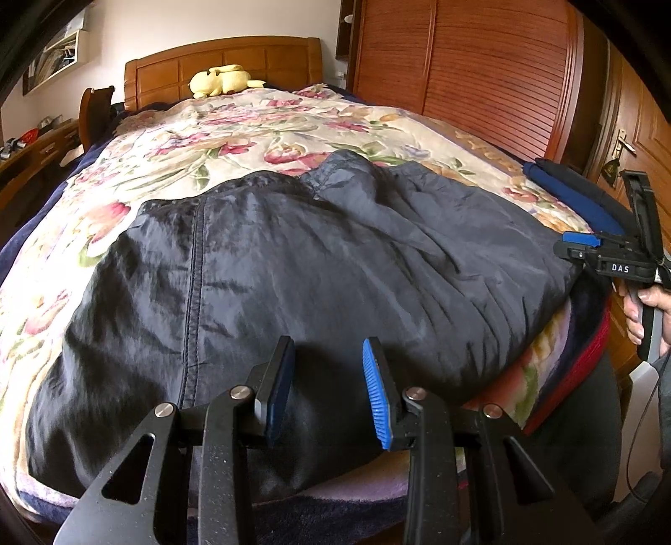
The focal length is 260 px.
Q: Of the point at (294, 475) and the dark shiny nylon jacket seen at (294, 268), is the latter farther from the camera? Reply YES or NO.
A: YES
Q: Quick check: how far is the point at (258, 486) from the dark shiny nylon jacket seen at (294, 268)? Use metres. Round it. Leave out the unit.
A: 0.12
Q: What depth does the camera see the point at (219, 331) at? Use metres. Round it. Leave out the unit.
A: 0.13
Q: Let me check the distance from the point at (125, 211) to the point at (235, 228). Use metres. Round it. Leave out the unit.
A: 0.29
